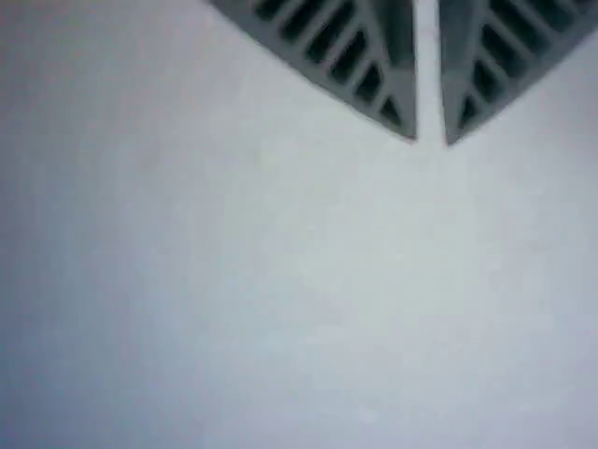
[request] What's the distance from my viewpoint to the large white paper sheet at column 281, row 298?
[reply] 19 cm
[request] What depth does the camera see point column 100, row 425 at?
[reply] 16 cm
[request] Assess if point column 256, row 153 is at a larger distance from the camera than point column 420, row 363. Write 1 for yes and 0 for no.
[reply] 1
